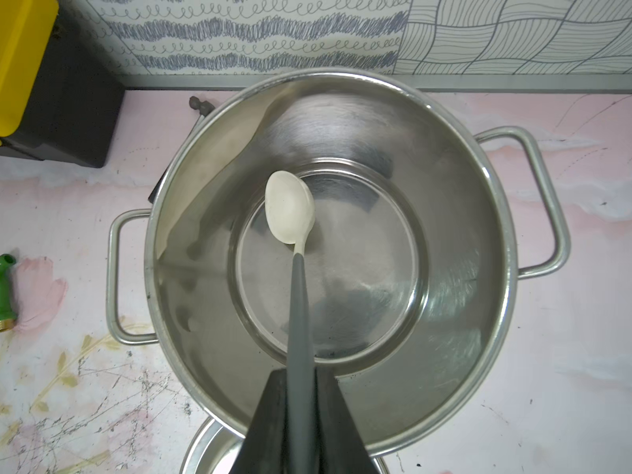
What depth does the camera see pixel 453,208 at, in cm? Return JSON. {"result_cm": 24.2}
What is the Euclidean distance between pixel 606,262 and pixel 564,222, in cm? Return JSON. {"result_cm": 24.6}
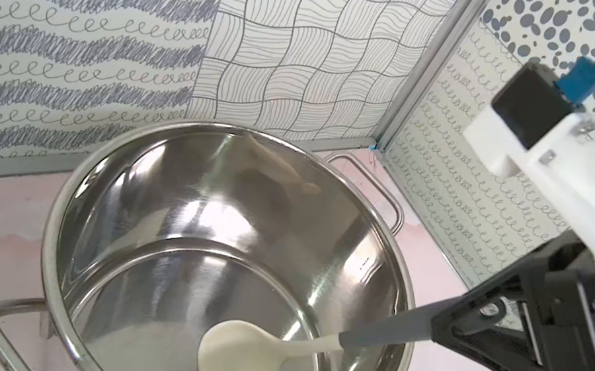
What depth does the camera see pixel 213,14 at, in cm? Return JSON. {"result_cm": 51.1}
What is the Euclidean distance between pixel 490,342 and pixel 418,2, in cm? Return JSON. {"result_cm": 54.1}
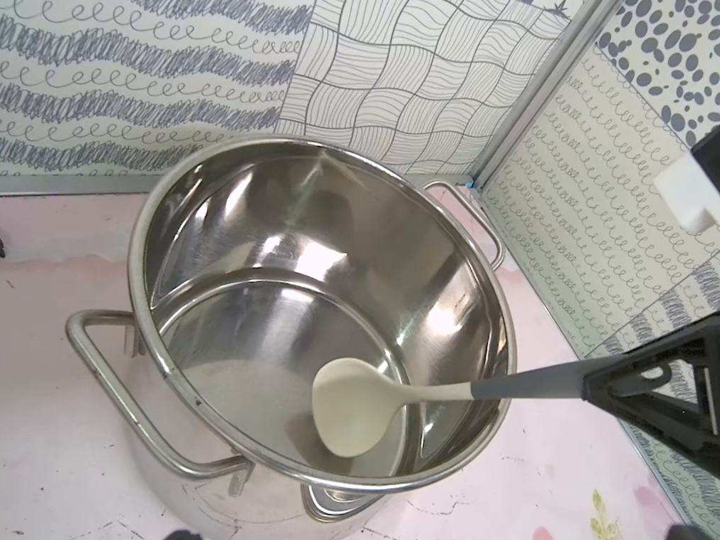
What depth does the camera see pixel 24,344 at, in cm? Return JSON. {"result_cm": 39.9}
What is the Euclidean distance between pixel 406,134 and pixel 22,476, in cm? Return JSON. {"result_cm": 53.9}
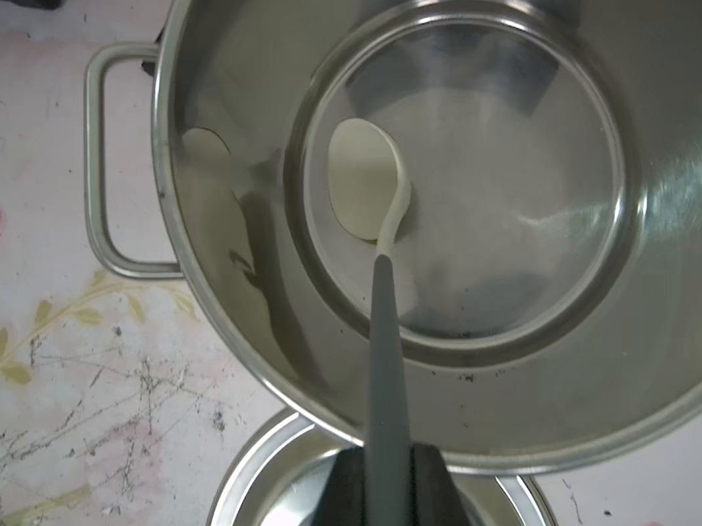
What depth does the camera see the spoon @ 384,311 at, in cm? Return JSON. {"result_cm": 13.7}
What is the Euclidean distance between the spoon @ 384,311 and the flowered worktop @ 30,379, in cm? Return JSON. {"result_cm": 38.9}
